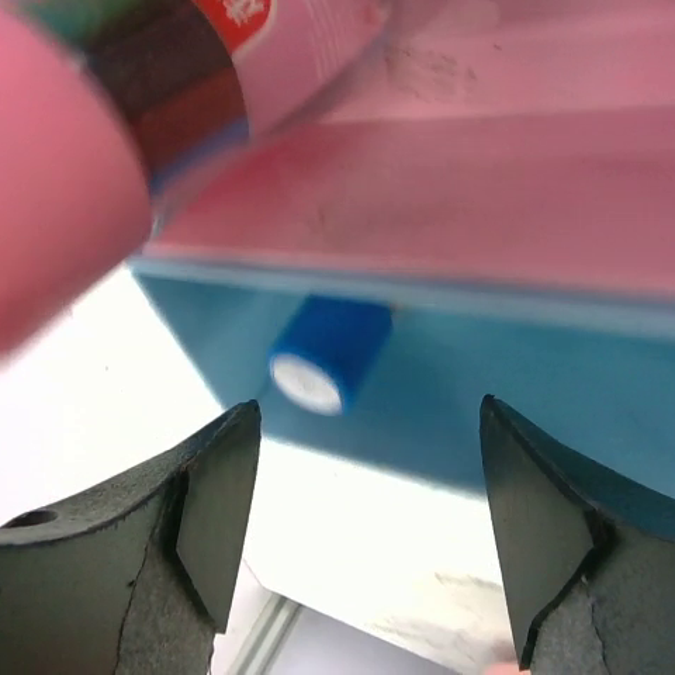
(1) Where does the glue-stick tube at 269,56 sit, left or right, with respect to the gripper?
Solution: Left.
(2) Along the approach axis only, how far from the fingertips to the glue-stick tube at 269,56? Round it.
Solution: 2 centimeters.
